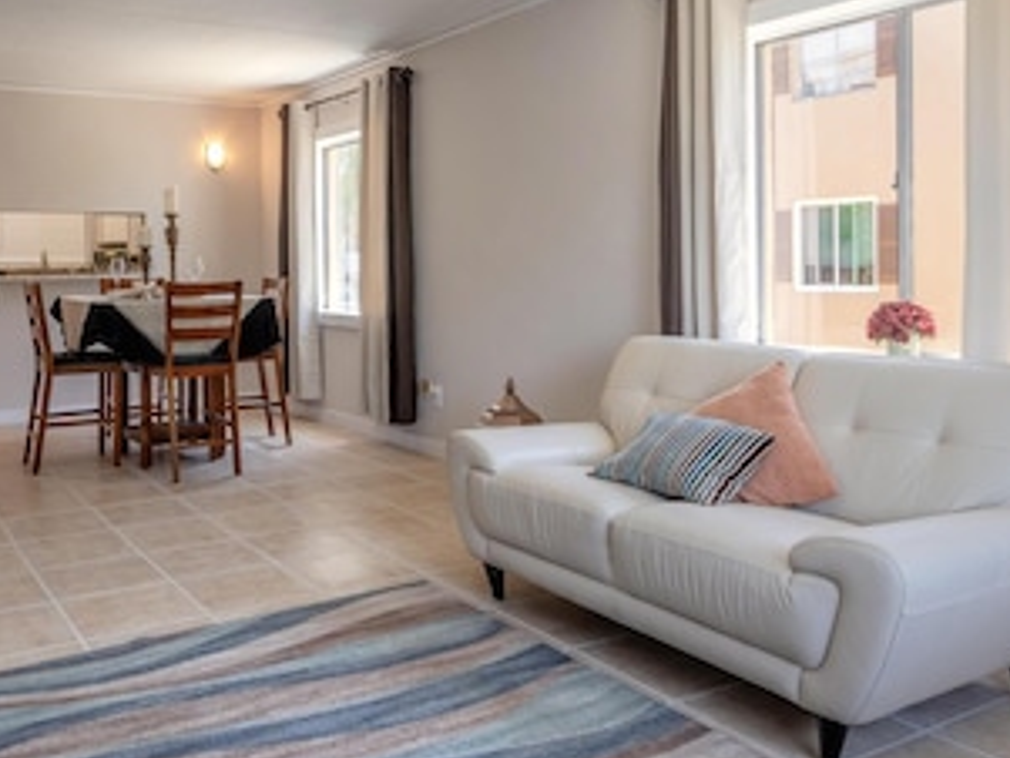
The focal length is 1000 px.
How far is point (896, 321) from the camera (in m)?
3.061
